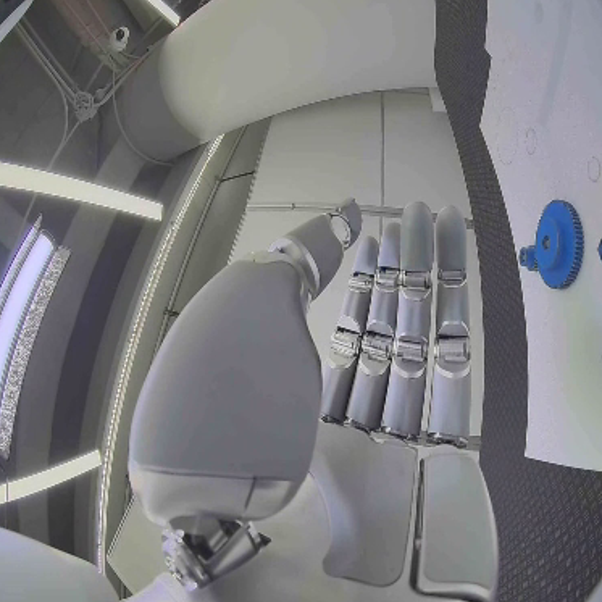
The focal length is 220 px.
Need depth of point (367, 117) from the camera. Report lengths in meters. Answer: 1.301 meters
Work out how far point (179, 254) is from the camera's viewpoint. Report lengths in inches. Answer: 65.7 inches
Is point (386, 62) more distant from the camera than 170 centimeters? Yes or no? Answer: no
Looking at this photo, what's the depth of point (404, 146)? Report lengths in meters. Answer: 1.150 meters
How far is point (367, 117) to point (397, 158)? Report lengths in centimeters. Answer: 40.7 centimeters
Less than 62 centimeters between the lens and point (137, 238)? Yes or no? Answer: no
